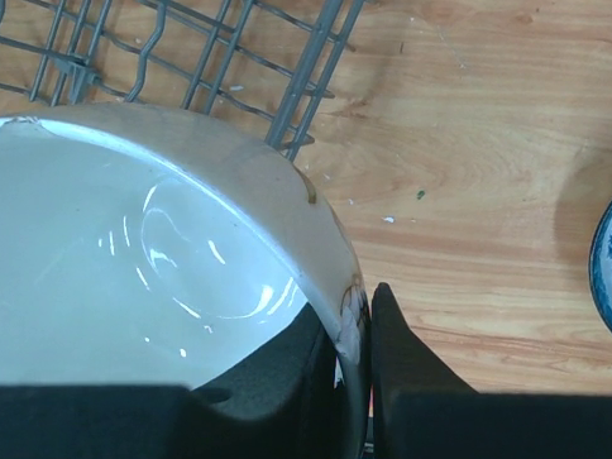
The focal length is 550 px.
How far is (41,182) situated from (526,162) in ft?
0.84

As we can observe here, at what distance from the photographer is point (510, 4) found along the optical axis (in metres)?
0.29

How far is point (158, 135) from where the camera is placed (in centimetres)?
10.3

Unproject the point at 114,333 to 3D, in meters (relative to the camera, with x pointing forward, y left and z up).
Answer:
(0.174, 0.057, -0.031)

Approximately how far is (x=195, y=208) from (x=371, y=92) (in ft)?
0.62

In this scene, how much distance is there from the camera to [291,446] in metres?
0.06

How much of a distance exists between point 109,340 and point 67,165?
0.06 meters

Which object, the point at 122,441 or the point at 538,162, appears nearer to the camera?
the point at 122,441

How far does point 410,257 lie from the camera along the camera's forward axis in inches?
13.32

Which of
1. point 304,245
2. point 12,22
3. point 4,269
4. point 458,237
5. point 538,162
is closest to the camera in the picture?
point 304,245

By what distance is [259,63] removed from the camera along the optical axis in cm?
33.0

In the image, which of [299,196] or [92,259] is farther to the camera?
[92,259]

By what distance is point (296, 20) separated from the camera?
0.32m

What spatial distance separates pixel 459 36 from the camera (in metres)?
0.30

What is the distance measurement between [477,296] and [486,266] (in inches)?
0.81

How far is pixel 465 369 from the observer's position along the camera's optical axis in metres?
0.34

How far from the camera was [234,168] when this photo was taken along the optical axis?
104 mm

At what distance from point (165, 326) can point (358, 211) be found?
18.6 centimetres

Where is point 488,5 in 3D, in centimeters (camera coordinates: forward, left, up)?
(29.6, -10.4, 12.8)

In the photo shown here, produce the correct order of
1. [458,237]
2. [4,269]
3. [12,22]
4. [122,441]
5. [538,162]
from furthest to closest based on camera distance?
[12,22], [458,237], [538,162], [4,269], [122,441]

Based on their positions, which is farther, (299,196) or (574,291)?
(574,291)

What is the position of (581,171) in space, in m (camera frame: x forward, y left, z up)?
(0.300, -0.161, 0.034)
